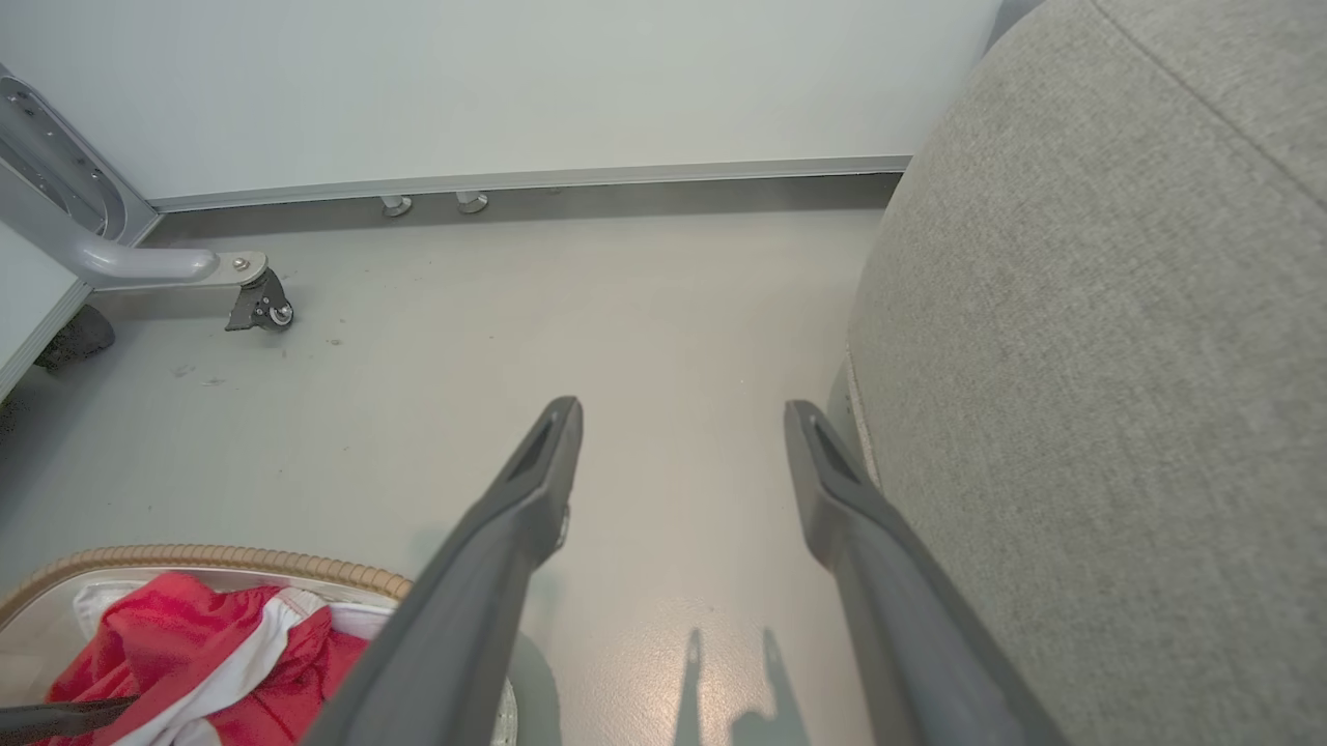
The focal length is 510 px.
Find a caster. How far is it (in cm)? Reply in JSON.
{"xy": [264, 309], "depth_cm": 52.2}
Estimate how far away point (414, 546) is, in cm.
41.0
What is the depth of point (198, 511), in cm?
44.4
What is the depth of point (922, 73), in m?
0.448
